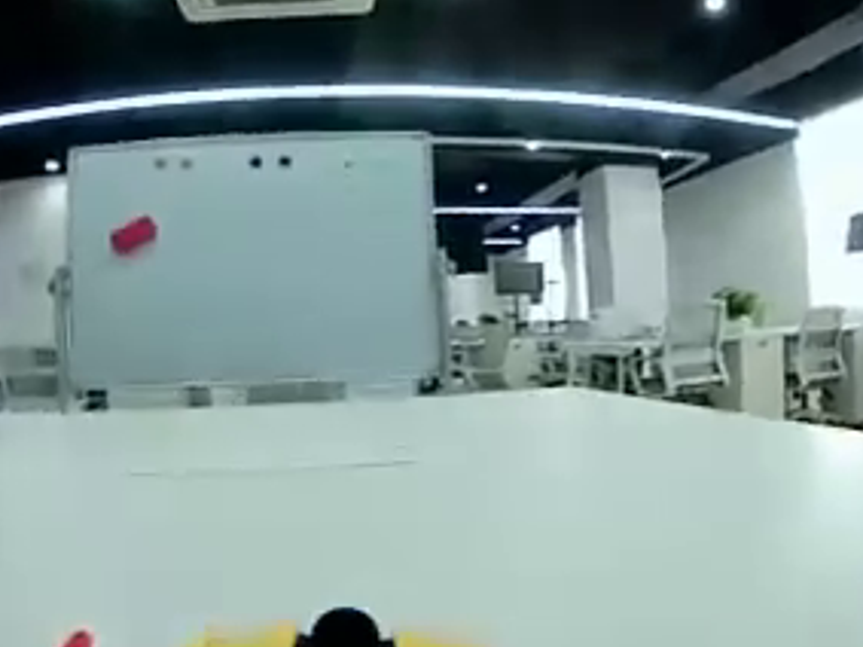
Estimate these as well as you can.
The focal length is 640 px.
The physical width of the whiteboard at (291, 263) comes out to 59 centimeters.
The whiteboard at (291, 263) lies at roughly 148 centimeters from the camera.
